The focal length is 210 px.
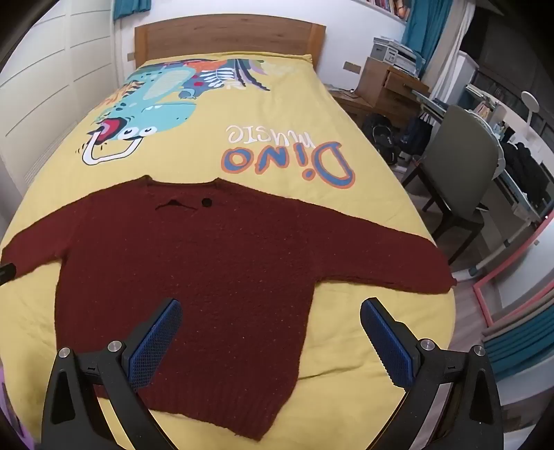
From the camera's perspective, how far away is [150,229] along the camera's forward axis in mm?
368

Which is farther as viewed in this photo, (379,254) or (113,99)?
(113,99)

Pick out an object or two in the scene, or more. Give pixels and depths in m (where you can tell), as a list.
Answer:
- bed cover [346,138]: 0.720 m
- grey chair [460,166]

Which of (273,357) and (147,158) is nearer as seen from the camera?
(273,357)

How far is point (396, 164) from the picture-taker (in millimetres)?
1650

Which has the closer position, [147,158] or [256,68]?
[147,158]

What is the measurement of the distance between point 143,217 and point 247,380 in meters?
0.358

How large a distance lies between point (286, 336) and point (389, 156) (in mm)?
1792

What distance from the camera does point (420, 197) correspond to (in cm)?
148.8

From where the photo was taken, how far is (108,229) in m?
0.352

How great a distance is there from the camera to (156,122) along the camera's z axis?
623 mm

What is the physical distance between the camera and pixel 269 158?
1.751 ft

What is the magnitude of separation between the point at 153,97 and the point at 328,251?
3.539 ft

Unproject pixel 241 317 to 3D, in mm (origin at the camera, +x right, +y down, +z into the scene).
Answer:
(-48, 124, 310)

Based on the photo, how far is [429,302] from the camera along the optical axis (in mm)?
374

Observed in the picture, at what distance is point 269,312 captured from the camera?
0.321 m

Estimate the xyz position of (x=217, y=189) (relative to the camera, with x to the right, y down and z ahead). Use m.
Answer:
(-0.118, -0.099, 0.439)

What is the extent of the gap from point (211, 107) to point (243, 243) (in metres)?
0.670
